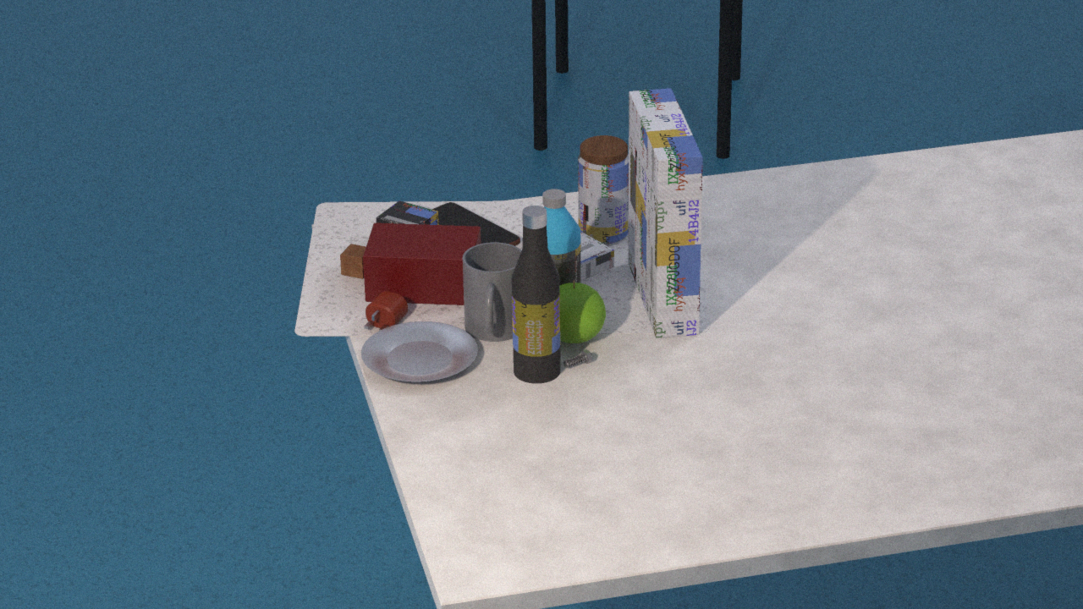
What distance is there between the bolt at [579, 359] and pixel [397, 278]? I need it in cm. Leave out the unit. 29
Using depth, how far is pixel [656, 553] from the jar at [603, 189]? I need it in cm. Leave out the unit. 73
How far back from the lens is the plate at [419, 351]? I need it in cm. Leave out the unit. 326
Need the closer of the plug at [386, 310] and pixel [574, 139] to the camera. plug at [386, 310]
delta depth the jar at [603, 189] vs pixel [656, 553]? I need it in cm. Leave out the unit. 58
If I'm looking through this camera, how far away is pixel [1014, 430]? I need it in cm. Leave out the unit. 309
